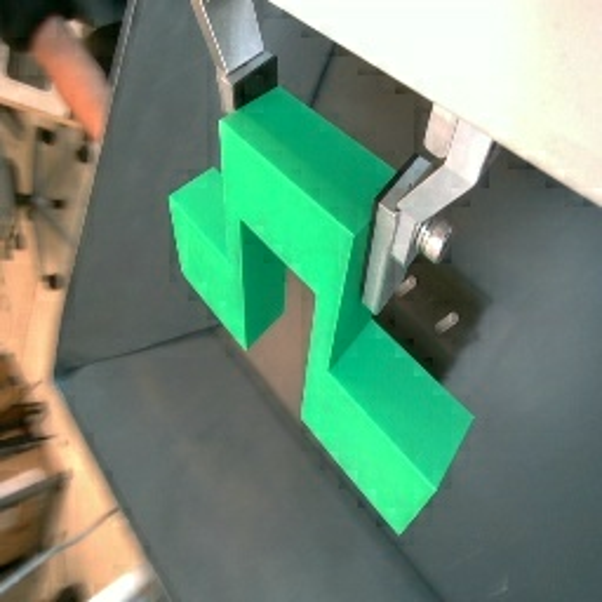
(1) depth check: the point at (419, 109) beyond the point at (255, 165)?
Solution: Yes.
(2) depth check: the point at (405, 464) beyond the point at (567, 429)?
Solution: No.
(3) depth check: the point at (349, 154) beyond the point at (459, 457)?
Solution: No.
